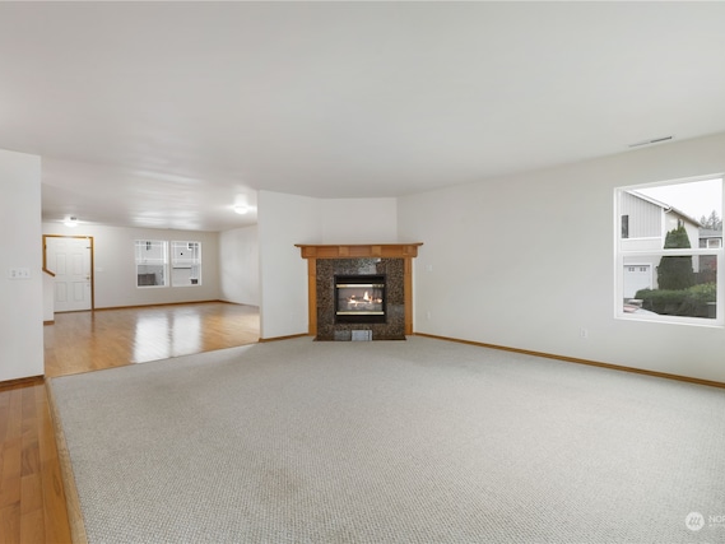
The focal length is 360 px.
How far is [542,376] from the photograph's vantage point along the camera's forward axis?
3.67 meters

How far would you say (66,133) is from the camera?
3.18 meters

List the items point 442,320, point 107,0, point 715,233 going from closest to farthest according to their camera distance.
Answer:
1. point 107,0
2. point 715,233
3. point 442,320

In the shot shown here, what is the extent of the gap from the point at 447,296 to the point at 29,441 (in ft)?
15.7

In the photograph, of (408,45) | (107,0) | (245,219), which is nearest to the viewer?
(107,0)

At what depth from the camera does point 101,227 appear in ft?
31.8

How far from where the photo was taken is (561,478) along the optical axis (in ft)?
6.23

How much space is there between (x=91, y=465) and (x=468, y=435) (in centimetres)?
232

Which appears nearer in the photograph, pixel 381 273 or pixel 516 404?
pixel 516 404

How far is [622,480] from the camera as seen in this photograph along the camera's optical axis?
1861mm

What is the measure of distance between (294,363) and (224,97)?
116 inches

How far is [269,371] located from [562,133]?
12.4ft

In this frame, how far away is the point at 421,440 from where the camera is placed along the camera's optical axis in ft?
7.76

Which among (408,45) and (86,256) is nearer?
(408,45)

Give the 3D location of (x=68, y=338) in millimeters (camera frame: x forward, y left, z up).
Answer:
(6078, 4853, -1096)

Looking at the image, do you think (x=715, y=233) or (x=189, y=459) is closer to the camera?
(x=189, y=459)

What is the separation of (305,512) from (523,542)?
37.8 inches

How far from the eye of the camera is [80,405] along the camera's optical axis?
308cm

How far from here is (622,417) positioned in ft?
8.68

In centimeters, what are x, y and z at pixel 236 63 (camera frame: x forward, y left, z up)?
(210, 73, 121)

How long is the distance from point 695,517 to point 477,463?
38.1 inches

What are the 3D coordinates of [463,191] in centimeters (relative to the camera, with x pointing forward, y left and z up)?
(531, -151, 120)

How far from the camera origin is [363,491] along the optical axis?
184 cm
